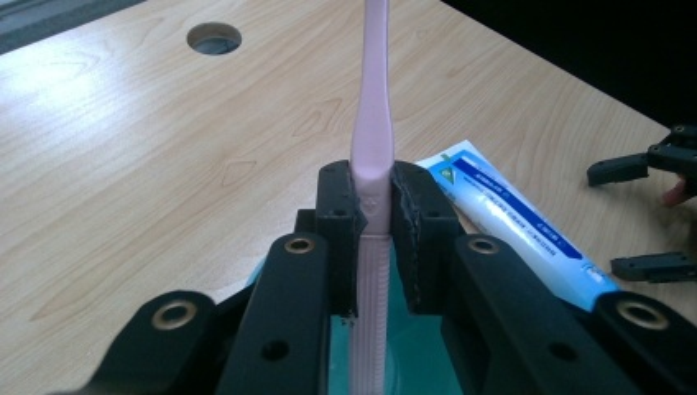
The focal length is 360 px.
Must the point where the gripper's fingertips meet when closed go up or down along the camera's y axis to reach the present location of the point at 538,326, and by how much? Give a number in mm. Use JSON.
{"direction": "down", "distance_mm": 18}

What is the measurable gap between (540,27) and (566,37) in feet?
0.118

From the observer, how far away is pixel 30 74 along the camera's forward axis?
0.275 metres

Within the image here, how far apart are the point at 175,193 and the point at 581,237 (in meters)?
0.303

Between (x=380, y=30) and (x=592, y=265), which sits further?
(x=592, y=265)

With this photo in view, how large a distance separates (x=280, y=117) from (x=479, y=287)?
255 millimetres

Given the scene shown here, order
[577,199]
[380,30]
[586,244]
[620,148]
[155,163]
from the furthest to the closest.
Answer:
[620,148], [577,199], [586,244], [155,163], [380,30]

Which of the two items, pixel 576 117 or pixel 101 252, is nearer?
pixel 101 252

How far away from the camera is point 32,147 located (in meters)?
0.243

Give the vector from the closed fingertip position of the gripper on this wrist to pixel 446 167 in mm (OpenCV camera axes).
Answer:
(66, -26, 165)

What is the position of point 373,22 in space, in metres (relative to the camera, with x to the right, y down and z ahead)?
(0.007, -0.047, 0.096)

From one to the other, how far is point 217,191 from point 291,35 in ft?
0.622

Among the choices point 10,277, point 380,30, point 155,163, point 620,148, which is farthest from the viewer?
point 620,148

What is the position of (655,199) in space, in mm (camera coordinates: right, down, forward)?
(270, 2, 312)

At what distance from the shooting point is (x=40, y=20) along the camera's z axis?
44.38 inches

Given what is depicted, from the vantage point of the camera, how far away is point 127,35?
0.314m

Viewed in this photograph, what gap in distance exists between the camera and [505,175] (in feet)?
0.977

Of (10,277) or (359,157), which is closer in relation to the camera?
(359,157)

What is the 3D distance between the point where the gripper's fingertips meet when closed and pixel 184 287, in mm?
155

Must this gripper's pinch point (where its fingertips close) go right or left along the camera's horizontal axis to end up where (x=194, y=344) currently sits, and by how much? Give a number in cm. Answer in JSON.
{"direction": "left", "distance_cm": 3.3}

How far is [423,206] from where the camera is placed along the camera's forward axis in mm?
83

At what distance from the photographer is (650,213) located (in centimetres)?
30.2

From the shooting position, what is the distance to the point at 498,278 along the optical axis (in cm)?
6.6

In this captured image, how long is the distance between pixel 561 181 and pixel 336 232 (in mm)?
291

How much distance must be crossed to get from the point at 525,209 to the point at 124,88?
0.319 m

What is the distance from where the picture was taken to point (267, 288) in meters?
0.063

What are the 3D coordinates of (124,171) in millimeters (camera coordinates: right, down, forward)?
(-155, -18, 245)
